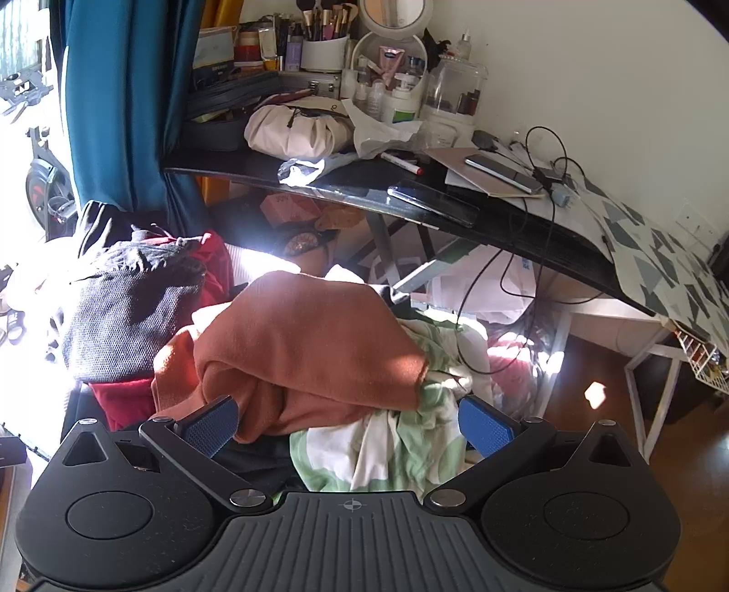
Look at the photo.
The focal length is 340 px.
Looking at the black desk near column 515, row 219 and the rust-brown garment near column 310, row 346, the one further back is the black desk.
Between the point at column 516, row 459 and the green-and-white cloth near column 401, row 451, the one more in the foreground is the point at column 516, row 459.
Relative to the camera, the dark grey knit near column 128, row 319 sits at a depth of 0.43 metres.
The teal curtain near column 119, row 100 lies at roughly 0.41 metres from the camera.
The point at column 510, row 380 is at a depth of 0.95 metres.
Relative to the camera, the point at column 569, row 343 sits at a depth of 1.35 metres.
